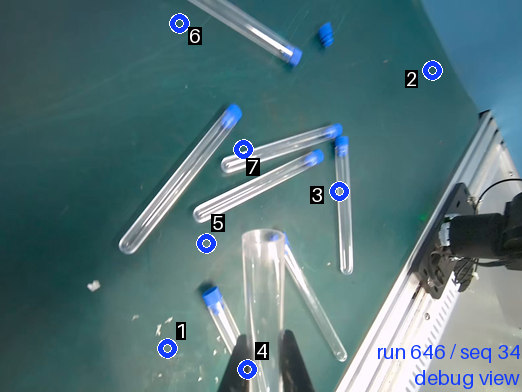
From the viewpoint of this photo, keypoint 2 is 388 mm away.
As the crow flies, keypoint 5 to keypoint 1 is 87 mm.
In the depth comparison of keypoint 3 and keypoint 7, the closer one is keypoint 7.
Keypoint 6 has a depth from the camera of 215 mm.
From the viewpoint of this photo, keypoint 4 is 72 mm away.
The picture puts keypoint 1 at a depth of 182 mm.
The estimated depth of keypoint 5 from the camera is 204 mm.
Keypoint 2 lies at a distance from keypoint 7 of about 390 mm.
